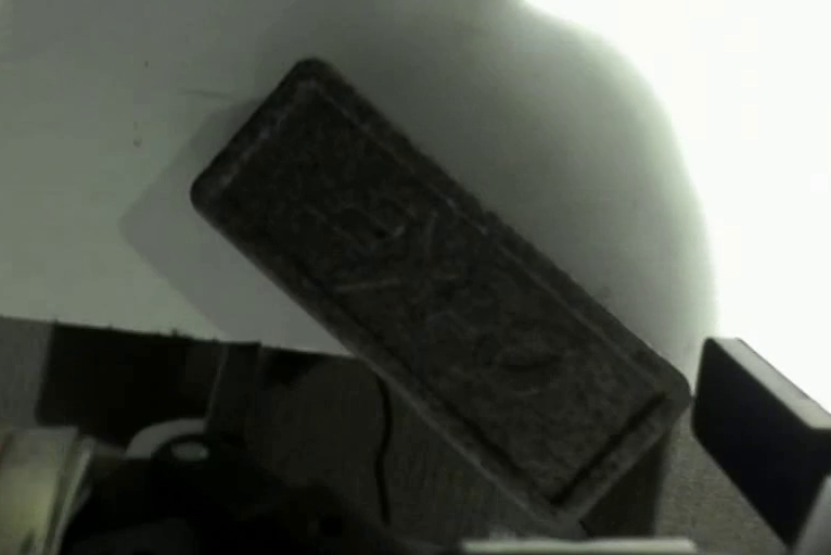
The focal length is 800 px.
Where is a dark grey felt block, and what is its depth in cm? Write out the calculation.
Position in the image: (439, 287)
Edge pixels: (243, 126), (631, 466)
Size in pixels = sqrt((631 - 243)^2 + (466 - 126)^2) = 516 px
Actual size: about 12.0 cm
Depth = focal length * actual size / size in pixels = 800 * 12.0 / 516 = 18.6 cm
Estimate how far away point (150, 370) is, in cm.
116.0
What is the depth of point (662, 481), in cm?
104.4
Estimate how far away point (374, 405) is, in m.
1.046
